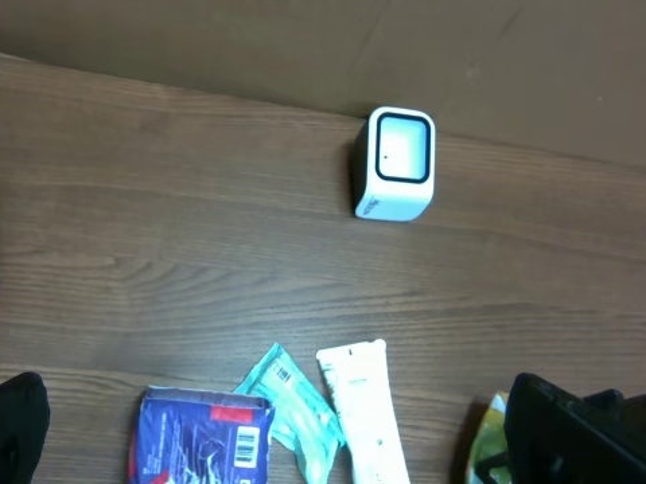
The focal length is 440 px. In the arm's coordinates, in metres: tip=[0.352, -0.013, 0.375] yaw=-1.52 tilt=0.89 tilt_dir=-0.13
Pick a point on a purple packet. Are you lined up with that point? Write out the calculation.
Purple packet: pixel (201, 444)
Spot straight below the gripper: (186, 423)
Error right in the image ≈ 0.014 m
Error up in the image ≈ -0.017 m
Image right, in the arm's axes = (cos(yaw), sin(yaw)) = (cos(-1.52), sin(-1.52)) = (0.051, -0.999)
Image up, in the arm's axes = (-sin(yaw), cos(yaw)) = (0.999, 0.051)
Move = error right × image right + error up × image up = 0.014 × (0.051, -0.999) + (-0.017) × (0.999, 0.051) = (-0.016, -0.015) m
New position = tip + move = (0.352, -0.013) + (-0.016, -0.015) = (0.336, -0.028) m
Length of the move = √((-0.016)² + (-0.015)²) = 0.022 m
Lined up (within 0.02 m)? 0.022 ≥ 0.02, so no
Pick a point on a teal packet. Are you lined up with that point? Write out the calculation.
Teal packet: pixel (308, 430)
Spot straight below the gripper: (186, 423)
Error right in the image ≈ 0.122 m
Error up in the image ≈ -0.005 m
Image right, in the arm's axes = (cos(yaw), sin(yaw)) = (cos(-1.52), sin(-1.52)) = (0.051, -0.999)
Image up, in the arm's axes = (-sin(yaw), cos(yaw)) = (0.999, 0.051)
Move = error right × image right + error up × image up = 0.122 × (0.051, -0.999) + (-0.005) × (0.999, 0.051) = (0.001, -0.122) m
New position = tip + move = (0.352, -0.013) + (0.001, -0.122) = (0.353, -0.135) m
Length of the move = √(0.001² + (-0.122)²) = 0.122 m
Lined up (within 0.02 m)? 0.122 ≥ 0.02, so no
